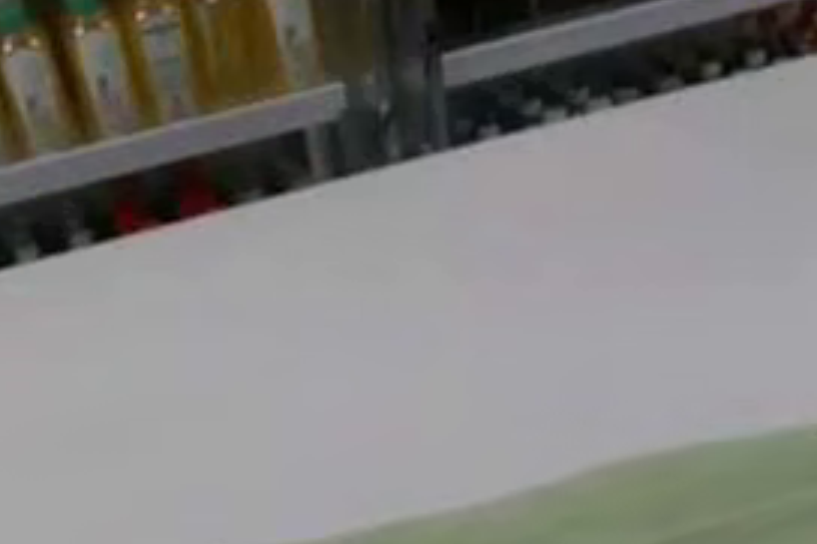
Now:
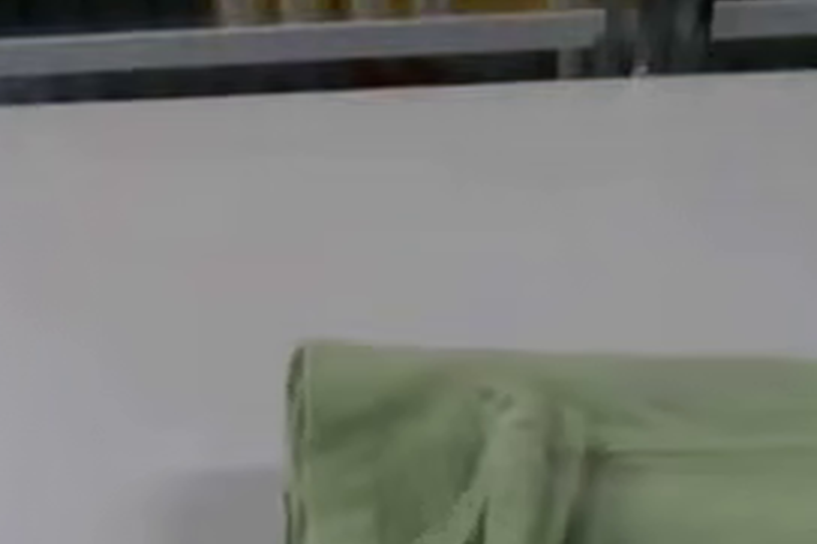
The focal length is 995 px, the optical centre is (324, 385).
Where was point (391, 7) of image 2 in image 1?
[139, 120]
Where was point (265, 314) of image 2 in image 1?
[153, 509]
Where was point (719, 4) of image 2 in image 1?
[443, 57]
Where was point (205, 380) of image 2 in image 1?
out of view
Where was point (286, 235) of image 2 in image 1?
[141, 412]
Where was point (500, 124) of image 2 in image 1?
[306, 238]
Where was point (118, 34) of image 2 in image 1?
out of view
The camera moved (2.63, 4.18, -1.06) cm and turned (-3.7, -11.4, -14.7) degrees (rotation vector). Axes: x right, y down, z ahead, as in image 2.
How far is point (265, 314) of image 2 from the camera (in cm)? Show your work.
Match in image 1: (153, 509)
Lens distortion: small
Corrected for the turn = (153, 509) rotated by (3.7, 11.4, 14.7) degrees = (334, 422)
Shift in y = 422 - 314 = 108 px
Pixels from centre = 422 - 385 = 37 px
Depth = (focal length * move down - pixels from centre * move ahead) / shift = (995 * 4.18 - 37 * (-1.06)) / 108 = (4159.1 - (-39.22)) / 108 = 4198.32 / 108 = 38.9 cm
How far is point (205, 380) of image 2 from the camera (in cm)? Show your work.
Match in image 1: out of view, so can't triangulate
Estimated depth ~ 34.8 cm
